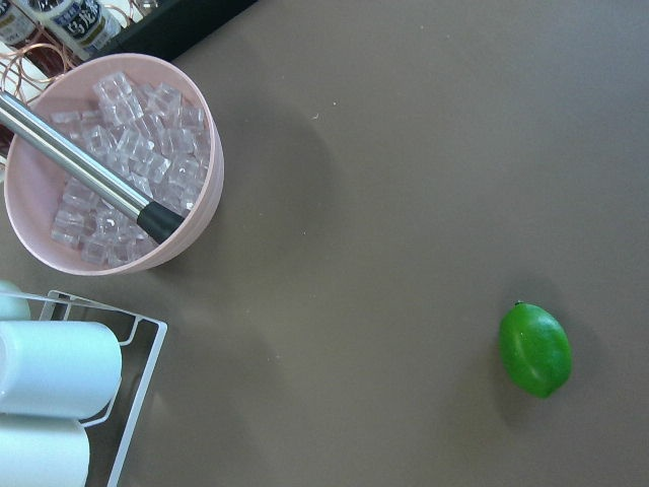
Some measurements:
Question: From the viewpoint of this shot, is the point at (189, 27) under 100 centimetres away? True or false?
Answer: True.

Question: Distance of the point at (488, 355) from the lens in centimetres? Digits only.
Answer: 39.7

Question: Out of the point at (33, 354) and the point at (277, 94), which is closer in?
Answer: point at (33, 354)

